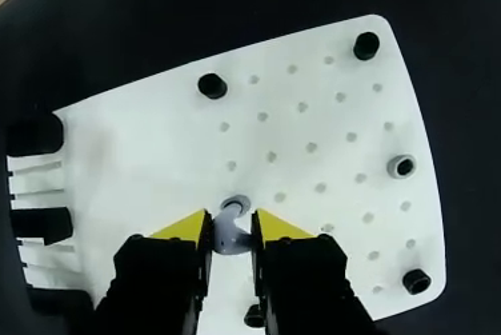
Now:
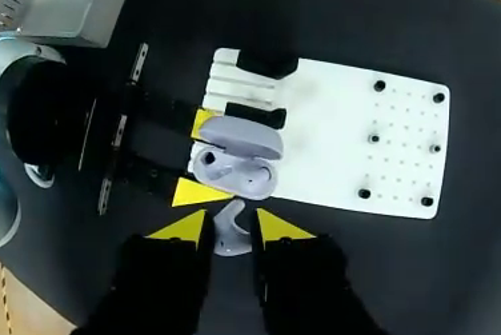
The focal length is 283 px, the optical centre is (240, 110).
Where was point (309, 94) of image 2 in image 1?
[104, 153]
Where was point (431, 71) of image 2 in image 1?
[331, 1]
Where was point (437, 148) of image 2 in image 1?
[408, 159]
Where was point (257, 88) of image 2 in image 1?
[47, 172]
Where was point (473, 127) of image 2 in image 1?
[470, 71]
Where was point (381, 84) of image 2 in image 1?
[214, 81]
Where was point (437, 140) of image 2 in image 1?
[402, 142]
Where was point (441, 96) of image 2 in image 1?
[371, 40]
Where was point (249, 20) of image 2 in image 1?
[35, 73]
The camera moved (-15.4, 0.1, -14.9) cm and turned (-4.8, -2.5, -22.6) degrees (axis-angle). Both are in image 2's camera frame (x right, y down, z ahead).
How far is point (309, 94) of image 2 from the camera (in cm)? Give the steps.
Match in image 1: (104, 153)
Lens distortion: too large to triangulate
Estimated depth: about 30.8 cm
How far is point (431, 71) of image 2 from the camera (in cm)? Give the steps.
Match in image 1: (331, 1)
Lens distortion: too large to triangulate
Estimated depth: about 28.9 cm
